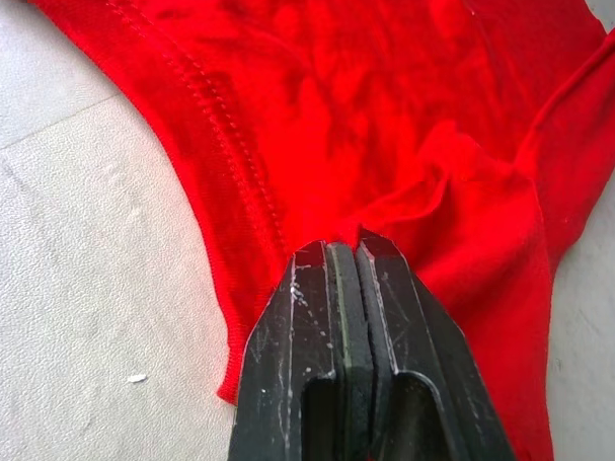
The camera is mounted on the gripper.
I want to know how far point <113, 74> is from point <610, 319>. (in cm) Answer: around 28.7 cm
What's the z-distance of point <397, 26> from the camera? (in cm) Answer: around 17.9 cm
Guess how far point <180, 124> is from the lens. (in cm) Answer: around 10.8 cm
